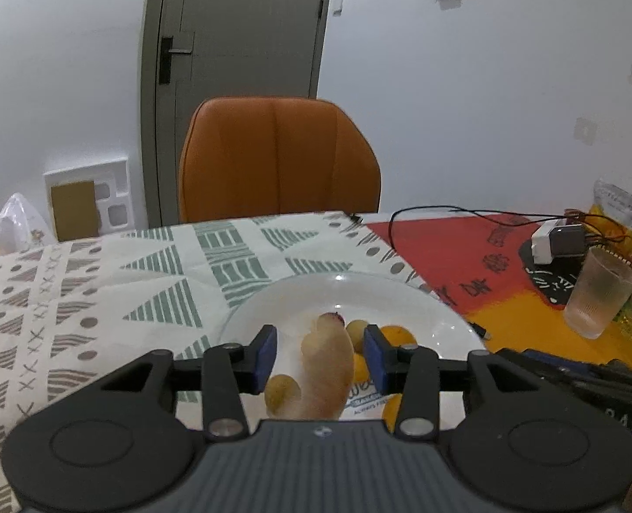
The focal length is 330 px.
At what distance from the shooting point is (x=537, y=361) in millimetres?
141

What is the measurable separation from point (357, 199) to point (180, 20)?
122.5 cm

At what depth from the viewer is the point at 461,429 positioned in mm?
55

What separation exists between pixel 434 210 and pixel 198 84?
1276 millimetres

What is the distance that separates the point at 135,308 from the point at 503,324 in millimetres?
397

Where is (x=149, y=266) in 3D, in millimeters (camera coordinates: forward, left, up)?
(334, 187, -11)

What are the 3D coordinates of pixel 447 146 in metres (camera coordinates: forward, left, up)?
(0.907, -0.405, 0.341)

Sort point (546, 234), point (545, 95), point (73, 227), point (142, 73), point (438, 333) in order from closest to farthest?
1. point (438, 333)
2. point (546, 234)
3. point (545, 95)
4. point (142, 73)
5. point (73, 227)

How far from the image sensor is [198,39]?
3.891ft

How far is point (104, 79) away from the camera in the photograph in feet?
3.54

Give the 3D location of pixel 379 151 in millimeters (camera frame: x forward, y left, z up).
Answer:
(1217, -249, 412)

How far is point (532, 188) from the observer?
669 mm

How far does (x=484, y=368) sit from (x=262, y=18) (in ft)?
5.54

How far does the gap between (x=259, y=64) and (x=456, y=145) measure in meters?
1.05

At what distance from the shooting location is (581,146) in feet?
1.69

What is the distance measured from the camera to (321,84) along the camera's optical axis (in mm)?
1531

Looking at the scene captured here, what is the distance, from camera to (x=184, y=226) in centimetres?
42.4

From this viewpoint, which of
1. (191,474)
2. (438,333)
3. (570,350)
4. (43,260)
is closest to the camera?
(191,474)

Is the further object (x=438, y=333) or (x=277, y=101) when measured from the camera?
(x=277, y=101)

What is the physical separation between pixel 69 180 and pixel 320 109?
4.176 feet

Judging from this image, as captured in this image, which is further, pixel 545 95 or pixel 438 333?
pixel 545 95

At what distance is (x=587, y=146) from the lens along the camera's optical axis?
500 millimetres

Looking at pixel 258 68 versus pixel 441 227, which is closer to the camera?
pixel 441 227
